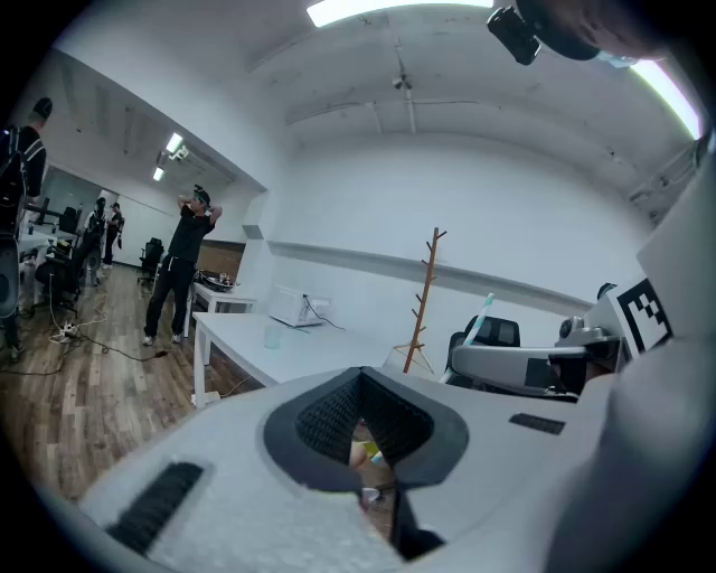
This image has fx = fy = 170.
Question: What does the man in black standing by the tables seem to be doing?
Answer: Standing with hands behind his head

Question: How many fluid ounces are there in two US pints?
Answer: There are 32 US fluid ounces in two US pints.

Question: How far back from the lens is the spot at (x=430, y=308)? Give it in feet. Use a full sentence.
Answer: From the lens, the spot at (x=430, y=308) is about 4.6 feet away.

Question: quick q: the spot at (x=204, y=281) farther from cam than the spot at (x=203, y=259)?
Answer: no

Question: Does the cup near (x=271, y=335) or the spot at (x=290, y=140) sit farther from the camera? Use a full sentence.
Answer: Of the cup near (x=271, y=335) and the spot at (x=290, y=140), the more distant from the viewpoint is the spot at (x=290, y=140).

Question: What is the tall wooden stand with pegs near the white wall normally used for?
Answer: Hanging coats and hats

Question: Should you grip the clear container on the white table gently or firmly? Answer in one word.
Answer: Gently

